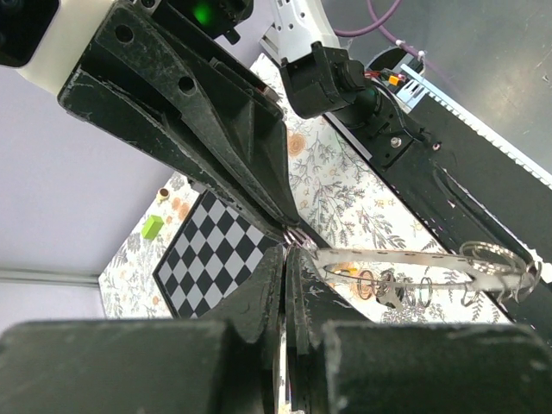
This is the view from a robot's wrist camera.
lens-to-pixel [492, 127] distance: 41.7 cm
lens-to-pixel [145, 185] distance: 87.3 cm
lens-to-pixel [187, 47] distance: 19.2 cm
